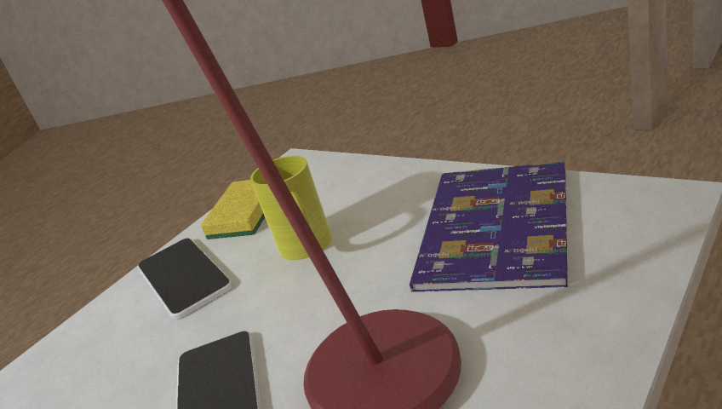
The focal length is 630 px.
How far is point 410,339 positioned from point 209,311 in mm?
255

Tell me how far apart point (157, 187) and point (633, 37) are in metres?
1.991

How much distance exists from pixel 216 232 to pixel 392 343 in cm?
35.9

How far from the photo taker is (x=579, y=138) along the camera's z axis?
2.192 meters

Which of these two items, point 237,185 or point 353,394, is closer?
point 353,394

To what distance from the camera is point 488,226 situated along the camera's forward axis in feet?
2.221

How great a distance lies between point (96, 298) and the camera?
778 mm

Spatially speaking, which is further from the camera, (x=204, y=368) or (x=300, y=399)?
(x=204, y=368)

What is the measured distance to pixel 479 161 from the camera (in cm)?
223.4

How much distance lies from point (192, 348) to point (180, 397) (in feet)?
0.213

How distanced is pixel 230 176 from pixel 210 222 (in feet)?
6.229

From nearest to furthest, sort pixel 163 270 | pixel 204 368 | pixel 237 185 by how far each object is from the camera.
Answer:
1. pixel 204 368
2. pixel 163 270
3. pixel 237 185

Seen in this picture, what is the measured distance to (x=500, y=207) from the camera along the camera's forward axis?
702mm

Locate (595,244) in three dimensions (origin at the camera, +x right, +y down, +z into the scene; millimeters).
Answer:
(232, 40, 622)

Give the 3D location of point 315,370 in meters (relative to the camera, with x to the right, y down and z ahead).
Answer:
(-0.040, 0.144, 0.546)

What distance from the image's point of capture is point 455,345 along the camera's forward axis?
1.745ft

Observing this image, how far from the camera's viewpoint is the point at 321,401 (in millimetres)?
513

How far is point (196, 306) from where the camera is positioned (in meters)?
0.699

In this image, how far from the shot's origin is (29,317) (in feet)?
6.924

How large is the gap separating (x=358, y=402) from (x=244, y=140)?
0.226 meters

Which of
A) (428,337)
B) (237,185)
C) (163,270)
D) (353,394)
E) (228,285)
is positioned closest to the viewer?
(353,394)

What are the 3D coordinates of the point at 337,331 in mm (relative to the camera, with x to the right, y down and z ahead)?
(-22, 117, 582)
